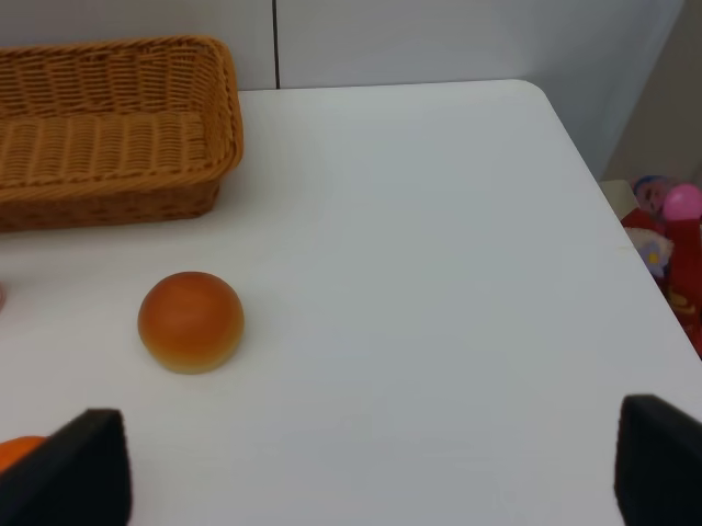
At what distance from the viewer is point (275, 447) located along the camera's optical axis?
397 millimetres

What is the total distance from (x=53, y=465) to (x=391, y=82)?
60.7cm

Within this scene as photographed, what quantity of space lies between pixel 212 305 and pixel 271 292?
73 millimetres

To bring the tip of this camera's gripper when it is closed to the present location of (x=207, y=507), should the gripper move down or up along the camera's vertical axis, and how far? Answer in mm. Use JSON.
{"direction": "down", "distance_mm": 103}

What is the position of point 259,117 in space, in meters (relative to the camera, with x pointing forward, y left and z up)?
(0.619, 0.085, 0.141)

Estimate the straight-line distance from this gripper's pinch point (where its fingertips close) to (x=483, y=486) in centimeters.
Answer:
29.0

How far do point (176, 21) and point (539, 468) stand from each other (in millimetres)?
467

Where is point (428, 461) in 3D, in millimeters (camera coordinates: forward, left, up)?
(393, -46, -115)

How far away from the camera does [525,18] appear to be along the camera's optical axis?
0.621 m

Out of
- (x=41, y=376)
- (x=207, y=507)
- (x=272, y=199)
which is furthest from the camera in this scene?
(x=272, y=199)

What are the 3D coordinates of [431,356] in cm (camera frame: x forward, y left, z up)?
(44.3, -5.4, -5.9)

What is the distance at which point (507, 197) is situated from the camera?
552 mm

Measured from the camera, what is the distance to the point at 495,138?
605mm

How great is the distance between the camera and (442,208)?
1.774ft

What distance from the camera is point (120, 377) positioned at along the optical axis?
42.7 centimetres

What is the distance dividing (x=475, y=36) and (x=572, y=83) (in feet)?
0.410

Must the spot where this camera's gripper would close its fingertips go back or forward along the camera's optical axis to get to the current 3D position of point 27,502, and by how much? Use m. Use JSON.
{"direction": "back", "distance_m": 0.032}

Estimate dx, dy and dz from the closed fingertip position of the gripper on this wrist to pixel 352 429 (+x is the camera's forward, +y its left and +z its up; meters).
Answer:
(0.286, 0.003, -0.068)

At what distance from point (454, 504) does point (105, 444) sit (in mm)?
303

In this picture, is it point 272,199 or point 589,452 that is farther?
point 272,199

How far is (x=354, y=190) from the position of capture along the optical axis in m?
0.554

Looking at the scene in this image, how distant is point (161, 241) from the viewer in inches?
20.06

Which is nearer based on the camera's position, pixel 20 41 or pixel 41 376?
pixel 41 376

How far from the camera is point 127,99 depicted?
23.75 inches

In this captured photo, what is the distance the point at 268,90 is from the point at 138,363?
0.324 meters

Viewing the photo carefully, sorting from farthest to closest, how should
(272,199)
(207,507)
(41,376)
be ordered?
(272,199), (41,376), (207,507)
